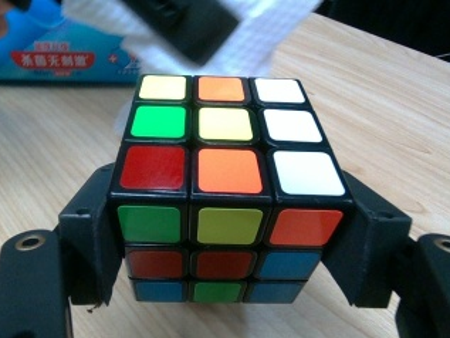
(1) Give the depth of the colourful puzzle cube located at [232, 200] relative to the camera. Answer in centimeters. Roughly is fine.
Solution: I'd say 7cm.
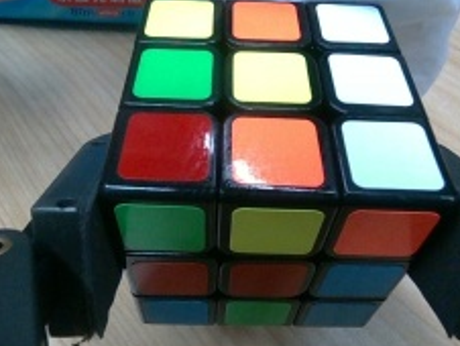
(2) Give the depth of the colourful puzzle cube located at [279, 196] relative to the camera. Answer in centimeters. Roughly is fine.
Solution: I'd say 7cm.
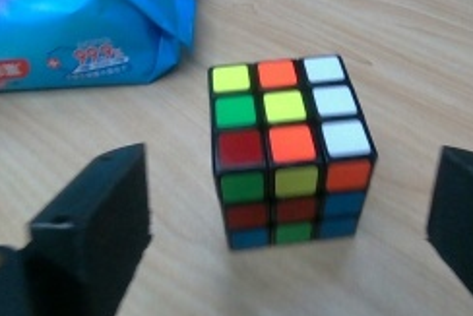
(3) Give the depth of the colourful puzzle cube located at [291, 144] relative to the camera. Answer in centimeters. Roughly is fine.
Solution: I'd say 14cm.
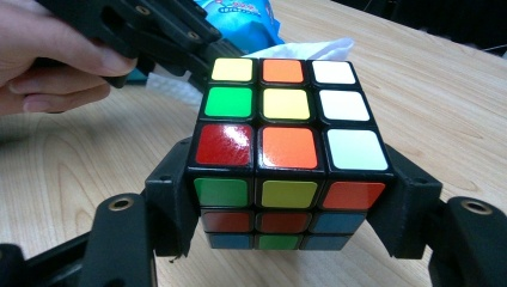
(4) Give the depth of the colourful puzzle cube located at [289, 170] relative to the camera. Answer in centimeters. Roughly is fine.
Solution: I'd say 7cm.
